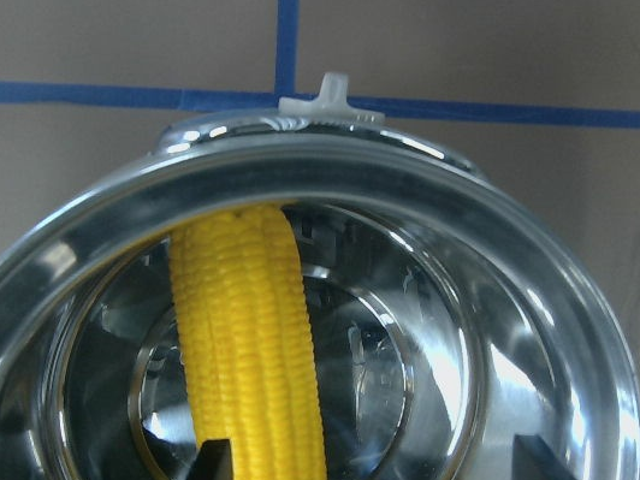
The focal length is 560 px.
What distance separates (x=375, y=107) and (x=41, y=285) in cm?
19.2

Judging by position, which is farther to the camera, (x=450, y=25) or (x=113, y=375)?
(x=450, y=25)

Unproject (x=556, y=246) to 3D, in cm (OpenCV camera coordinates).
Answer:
(7.6, 0.2, 17.7)

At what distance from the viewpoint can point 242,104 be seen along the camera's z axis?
0.280 metres

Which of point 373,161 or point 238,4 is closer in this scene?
point 373,161

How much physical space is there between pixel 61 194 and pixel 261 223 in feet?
0.425

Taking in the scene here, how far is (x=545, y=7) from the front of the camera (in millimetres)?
299

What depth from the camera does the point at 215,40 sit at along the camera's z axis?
273 mm

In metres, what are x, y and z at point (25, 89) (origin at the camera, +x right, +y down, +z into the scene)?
(-0.137, -0.070, 0.262)

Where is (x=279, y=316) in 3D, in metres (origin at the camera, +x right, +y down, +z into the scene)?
(-0.015, 0.028, 0.200)

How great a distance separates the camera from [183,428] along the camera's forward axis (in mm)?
261

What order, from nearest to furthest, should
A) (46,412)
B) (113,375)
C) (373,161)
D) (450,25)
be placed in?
(373,161)
(46,412)
(113,375)
(450,25)

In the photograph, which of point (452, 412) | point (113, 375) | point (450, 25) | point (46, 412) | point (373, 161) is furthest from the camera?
point (450, 25)

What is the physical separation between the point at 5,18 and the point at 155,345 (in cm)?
16.3

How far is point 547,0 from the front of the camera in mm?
298

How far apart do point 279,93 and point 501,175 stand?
5.10 inches

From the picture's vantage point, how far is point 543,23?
0.984 ft

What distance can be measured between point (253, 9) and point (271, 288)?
0.151 m

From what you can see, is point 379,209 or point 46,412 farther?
point 46,412

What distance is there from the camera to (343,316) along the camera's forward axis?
0.885 feet

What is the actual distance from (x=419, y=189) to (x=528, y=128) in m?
0.172

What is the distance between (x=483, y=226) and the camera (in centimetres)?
17.4

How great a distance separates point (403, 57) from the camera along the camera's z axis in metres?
0.290
